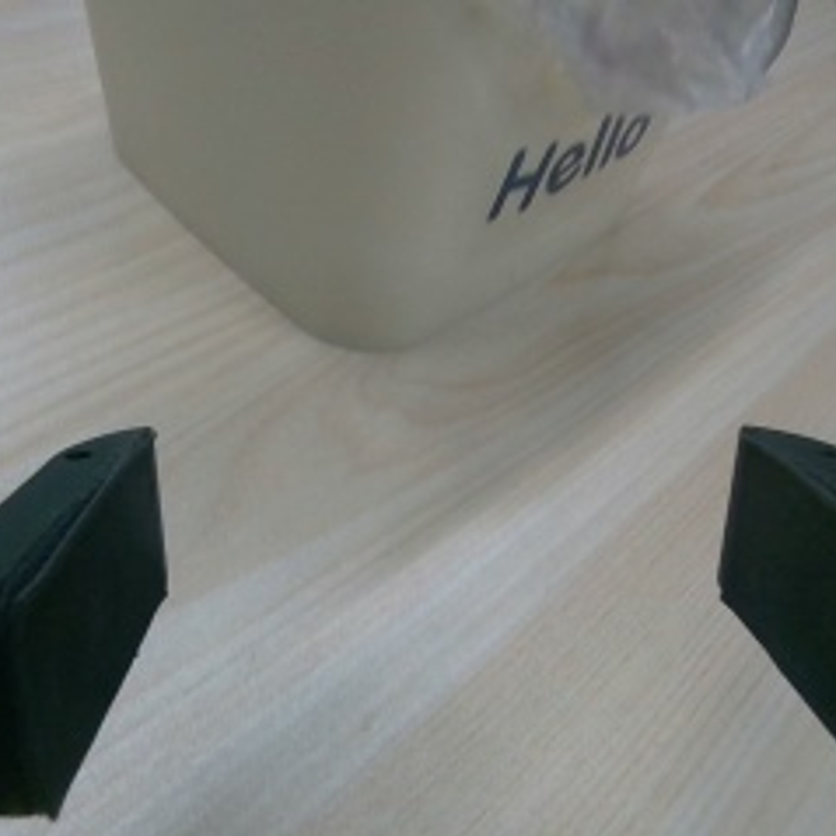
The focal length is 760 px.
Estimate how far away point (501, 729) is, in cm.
15.6
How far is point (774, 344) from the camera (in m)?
0.246
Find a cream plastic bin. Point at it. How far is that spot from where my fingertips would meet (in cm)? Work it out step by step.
Where the fingertips would meet: at (453, 470), depth ~ 11.4 cm
Cream plastic bin: at (369, 141), depth ~ 16.5 cm
Ahead = object depth - fingertip depth = 16.5 - 11.4 = 5.1 cm
Right of the fingertips ~ -1.4 cm
Down from the fingertips ~ -6.8 cm
Total distance = sqrt(ahead**2 + right**2 + down**2) = sqrt(5.1**2 + (-1.4)**2 + (-6.8)**2) = 8.6 cm
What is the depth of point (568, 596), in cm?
17.7
